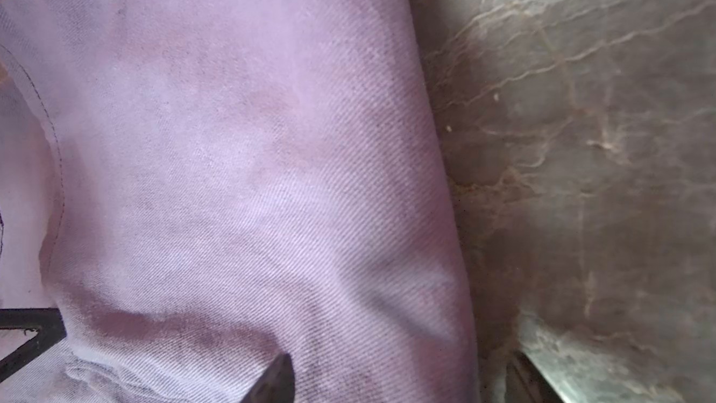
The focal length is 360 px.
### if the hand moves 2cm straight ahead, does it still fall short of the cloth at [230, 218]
Yes

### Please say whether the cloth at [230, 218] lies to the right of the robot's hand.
No

